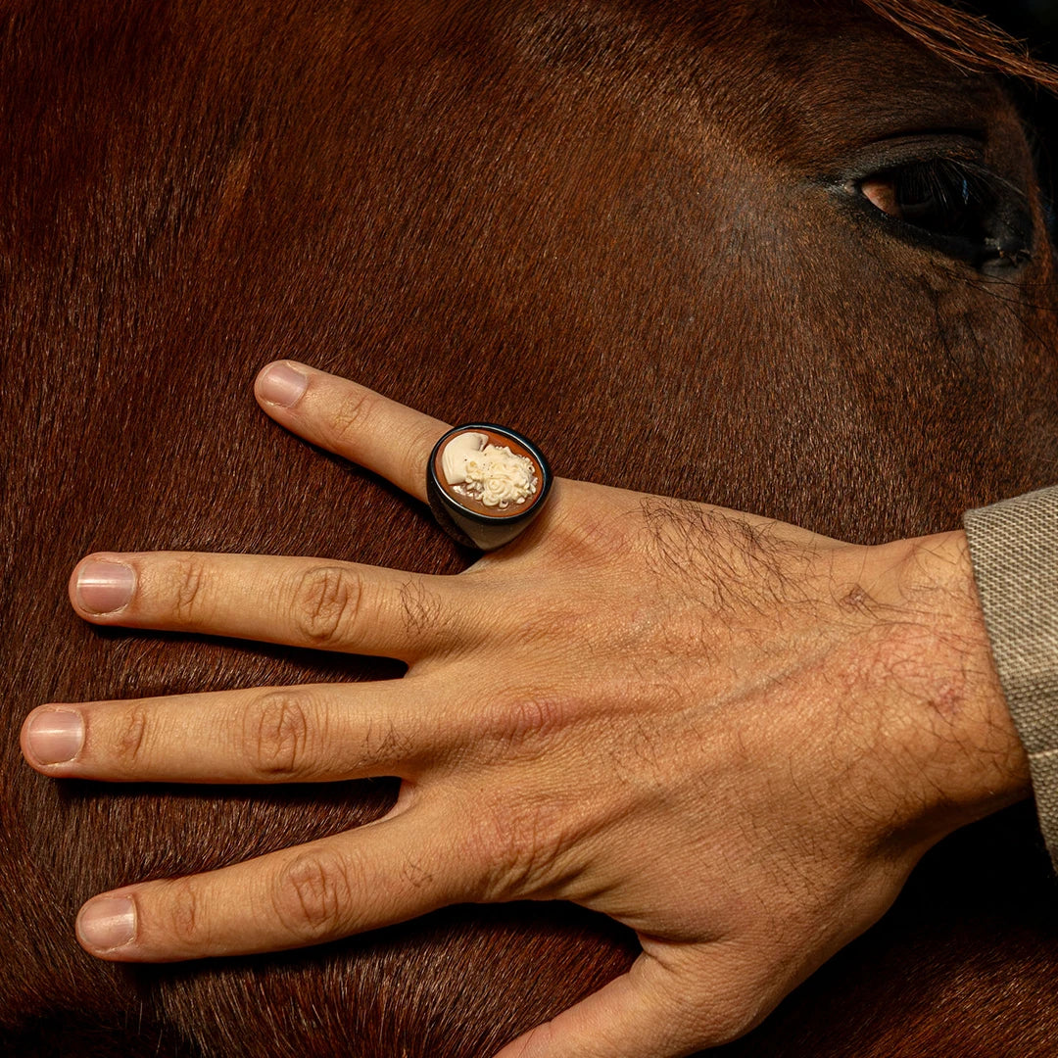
To fit around the cameo ring near (486,484), the fingers should spread 25 millimeters.
